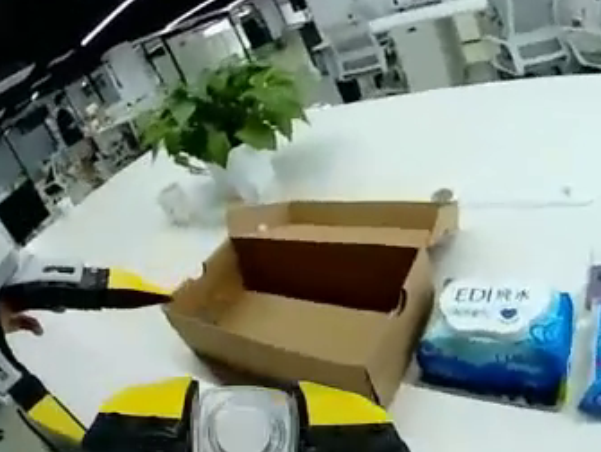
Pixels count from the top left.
- How far away does the surface at <379, 22> sit from the point where this was shot in m? Roughly is fine.
- 3.21 metres
- Please report the distance between the lens and the surface at <273, 318>. Give it in m. Roughly is fine.
- 0.50 metres
- Can you measure the surface at <137, 219> to the surface at <379, 22> in m? Roughly is fine.
- 3.15 metres
- Estimate, in the real 3D scene, the distance from the surface at <417, 363> to the surface at <36, 208>. Give it in m. Roughly is fine.
- 2.80 metres
